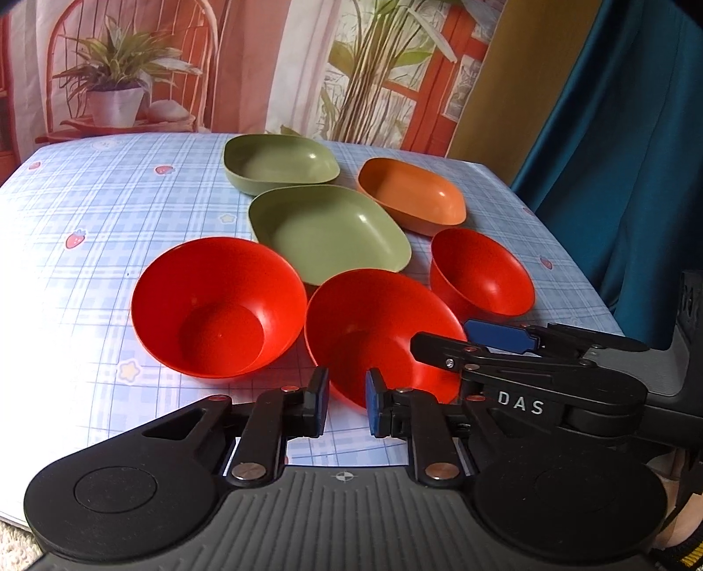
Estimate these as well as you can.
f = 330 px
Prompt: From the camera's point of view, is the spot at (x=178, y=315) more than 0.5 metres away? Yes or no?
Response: no

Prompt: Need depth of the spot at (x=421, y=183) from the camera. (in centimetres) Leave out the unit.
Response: 41.8

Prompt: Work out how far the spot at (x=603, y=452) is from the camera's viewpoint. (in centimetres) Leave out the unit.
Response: 5.2

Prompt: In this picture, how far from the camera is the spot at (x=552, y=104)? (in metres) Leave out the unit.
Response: 0.525

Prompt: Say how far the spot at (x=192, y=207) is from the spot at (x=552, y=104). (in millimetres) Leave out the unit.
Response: 725

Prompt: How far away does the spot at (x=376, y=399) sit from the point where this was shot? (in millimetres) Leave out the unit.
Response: 109

